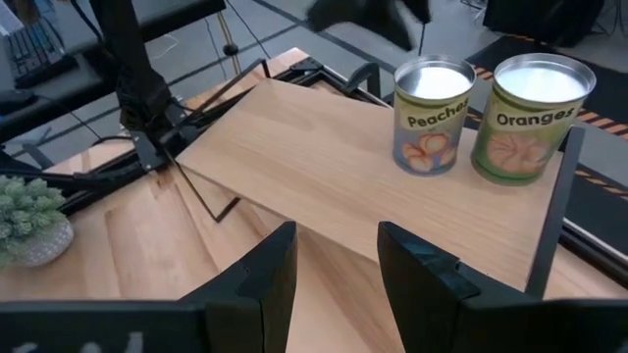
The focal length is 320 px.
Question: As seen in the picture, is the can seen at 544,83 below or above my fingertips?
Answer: Above.

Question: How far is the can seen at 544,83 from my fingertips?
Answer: About 236mm.

